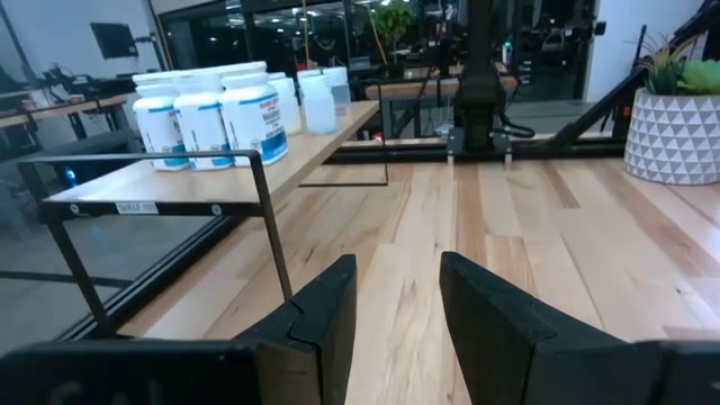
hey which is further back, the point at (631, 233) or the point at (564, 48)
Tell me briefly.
The point at (564, 48) is further away.
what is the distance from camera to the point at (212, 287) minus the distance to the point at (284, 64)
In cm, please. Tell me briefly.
Depth difference is -369.7 cm.
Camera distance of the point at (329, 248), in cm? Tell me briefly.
I'd estimate 46.7 cm.
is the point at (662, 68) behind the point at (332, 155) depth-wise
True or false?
false
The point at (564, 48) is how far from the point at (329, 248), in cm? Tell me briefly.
199.9 cm
